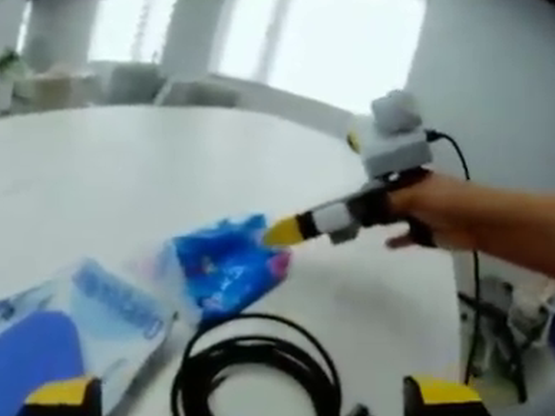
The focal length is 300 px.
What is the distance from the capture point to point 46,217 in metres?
0.27

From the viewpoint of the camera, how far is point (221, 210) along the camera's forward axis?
402 mm

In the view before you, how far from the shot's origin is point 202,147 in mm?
684

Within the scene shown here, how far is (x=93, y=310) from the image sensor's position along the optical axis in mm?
174

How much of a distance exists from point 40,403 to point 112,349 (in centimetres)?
10.3

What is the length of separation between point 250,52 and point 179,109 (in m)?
1.57

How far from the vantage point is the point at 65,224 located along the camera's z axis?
26.7 centimetres

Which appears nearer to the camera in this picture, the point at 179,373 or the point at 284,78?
the point at 179,373

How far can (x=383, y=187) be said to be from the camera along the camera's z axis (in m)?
0.25

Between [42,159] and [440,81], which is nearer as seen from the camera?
[42,159]

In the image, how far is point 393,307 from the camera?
12.04 inches

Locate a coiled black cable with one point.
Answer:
[257, 396]

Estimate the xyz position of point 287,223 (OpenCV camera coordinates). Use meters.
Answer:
(0.009, 0.014, 0.283)

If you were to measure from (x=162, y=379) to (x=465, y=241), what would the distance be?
0.851 feet

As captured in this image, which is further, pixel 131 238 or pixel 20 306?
pixel 131 238

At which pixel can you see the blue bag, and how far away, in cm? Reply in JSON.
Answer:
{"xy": [227, 263], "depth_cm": 27.0}

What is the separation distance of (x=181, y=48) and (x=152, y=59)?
0.41m

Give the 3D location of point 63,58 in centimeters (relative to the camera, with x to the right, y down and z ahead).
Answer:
(-318.4, -251.0, 345.7)

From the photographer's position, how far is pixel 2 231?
0.22 m

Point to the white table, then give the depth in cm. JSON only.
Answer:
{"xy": [38, 188], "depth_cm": 31.6}
